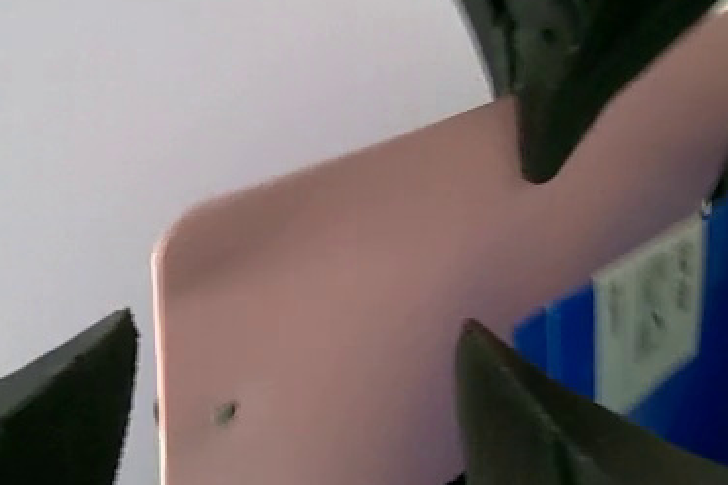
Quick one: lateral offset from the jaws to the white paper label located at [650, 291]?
11.1 cm to the right or so.
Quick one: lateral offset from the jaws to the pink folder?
0.4 cm to the right or so.
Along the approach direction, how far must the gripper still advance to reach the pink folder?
I'd say 3.1 cm.
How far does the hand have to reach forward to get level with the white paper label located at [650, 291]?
About 6.5 cm.
